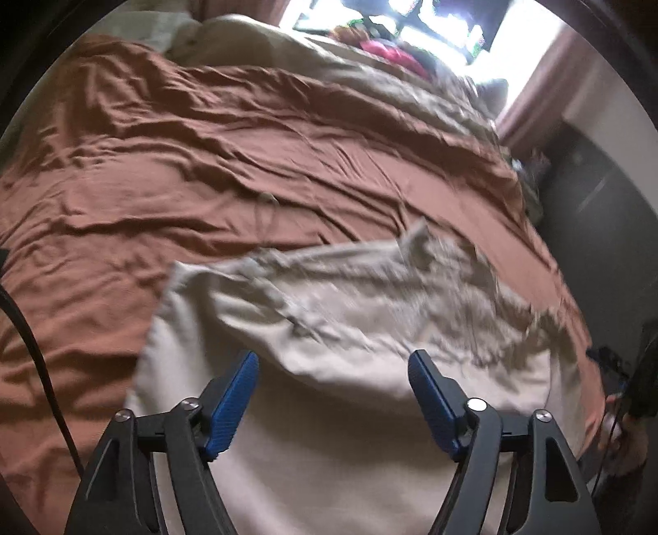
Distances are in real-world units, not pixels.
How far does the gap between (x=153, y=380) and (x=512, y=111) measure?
80.83 inches

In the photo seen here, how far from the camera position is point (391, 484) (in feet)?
0.508

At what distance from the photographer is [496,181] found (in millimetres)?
658

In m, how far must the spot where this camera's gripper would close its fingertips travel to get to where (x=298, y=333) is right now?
0.065

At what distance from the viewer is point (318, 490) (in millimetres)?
140

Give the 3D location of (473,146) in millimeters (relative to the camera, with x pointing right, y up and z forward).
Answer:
(511, 502, 705)

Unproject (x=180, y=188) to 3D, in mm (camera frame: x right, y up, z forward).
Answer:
(-200, 127, 272)

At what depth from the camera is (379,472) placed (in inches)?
6.29

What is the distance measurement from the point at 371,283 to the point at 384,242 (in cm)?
9.9

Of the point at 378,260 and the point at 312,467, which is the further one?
the point at 378,260

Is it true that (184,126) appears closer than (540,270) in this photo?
Yes

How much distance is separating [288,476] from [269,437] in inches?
1.32

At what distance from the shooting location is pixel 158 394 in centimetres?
12.6

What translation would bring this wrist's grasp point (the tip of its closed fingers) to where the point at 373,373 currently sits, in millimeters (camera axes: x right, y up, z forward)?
(30, -28, 40)

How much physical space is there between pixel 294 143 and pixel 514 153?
1.643 meters

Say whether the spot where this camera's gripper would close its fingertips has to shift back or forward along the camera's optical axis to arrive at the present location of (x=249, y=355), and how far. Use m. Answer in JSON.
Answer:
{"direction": "back", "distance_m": 0.025}

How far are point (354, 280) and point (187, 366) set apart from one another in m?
0.176

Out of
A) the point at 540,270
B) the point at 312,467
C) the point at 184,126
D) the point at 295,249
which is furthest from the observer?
the point at 540,270

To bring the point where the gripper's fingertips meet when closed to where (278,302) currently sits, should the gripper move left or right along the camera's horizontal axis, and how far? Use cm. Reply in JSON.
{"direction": "left", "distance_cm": 4.1}

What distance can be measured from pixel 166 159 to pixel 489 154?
3.256ft

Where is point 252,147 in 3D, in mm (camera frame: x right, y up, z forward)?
(-137, 237, 374)

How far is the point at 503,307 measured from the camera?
1.041 feet

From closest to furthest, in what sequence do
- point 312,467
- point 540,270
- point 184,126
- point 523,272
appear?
1. point 312,467
2. point 184,126
3. point 523,272
4. point 540,270

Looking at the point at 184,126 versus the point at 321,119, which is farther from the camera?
the point at 321,119

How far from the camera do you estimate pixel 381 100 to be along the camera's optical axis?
691mm

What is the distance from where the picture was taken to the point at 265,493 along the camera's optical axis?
0.418 feet

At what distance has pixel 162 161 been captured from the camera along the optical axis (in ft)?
0.945
